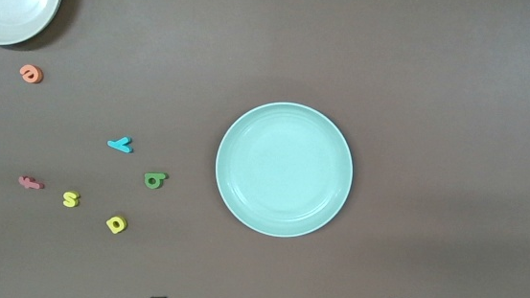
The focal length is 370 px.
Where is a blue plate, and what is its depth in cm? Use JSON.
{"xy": [283, 156], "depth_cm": 55.1}
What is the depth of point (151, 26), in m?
0.53
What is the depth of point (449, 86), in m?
0.53
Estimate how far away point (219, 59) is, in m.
0.53
